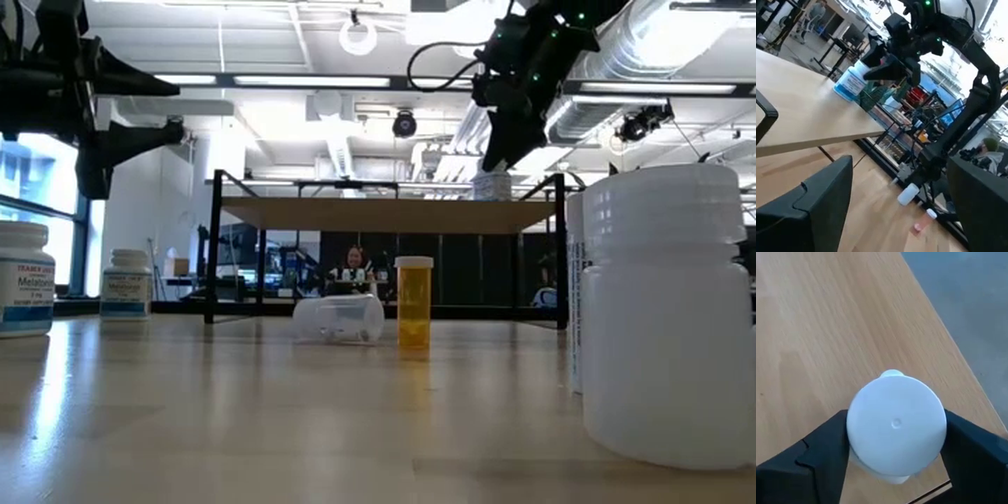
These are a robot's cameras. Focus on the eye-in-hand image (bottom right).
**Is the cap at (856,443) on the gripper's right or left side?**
Left.

